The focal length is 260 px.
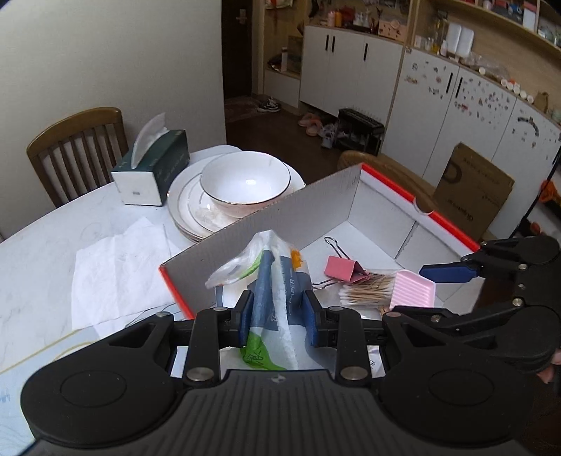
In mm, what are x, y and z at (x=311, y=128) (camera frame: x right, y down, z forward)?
(299, -938, 2205)

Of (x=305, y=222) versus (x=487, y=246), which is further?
(x=305, y=222)

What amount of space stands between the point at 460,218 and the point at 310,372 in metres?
1.776

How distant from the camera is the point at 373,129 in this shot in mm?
1734

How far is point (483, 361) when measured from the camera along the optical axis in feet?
0.164

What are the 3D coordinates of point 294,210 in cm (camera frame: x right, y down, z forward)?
(1.9, -2.7, 29.6)

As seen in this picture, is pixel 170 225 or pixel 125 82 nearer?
pixel 170 225

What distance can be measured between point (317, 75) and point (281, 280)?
94.67 inches

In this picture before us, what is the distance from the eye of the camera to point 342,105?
78.21 inches

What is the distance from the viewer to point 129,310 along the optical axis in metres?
0.284

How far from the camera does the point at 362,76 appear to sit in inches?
66.36

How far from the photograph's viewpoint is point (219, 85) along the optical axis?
1078 millimetres

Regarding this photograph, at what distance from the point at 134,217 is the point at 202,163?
148 millimetres

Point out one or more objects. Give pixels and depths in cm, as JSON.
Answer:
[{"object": "brown cardboard sheet", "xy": [470, 189], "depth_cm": 126.4}, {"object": "plastic tissue packet", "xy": [280, 280], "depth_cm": 14.4}]

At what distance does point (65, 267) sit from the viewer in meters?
0.316

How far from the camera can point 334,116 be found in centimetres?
222.3

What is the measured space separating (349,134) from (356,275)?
2.010 metres

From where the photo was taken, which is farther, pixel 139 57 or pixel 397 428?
pixel 139 57
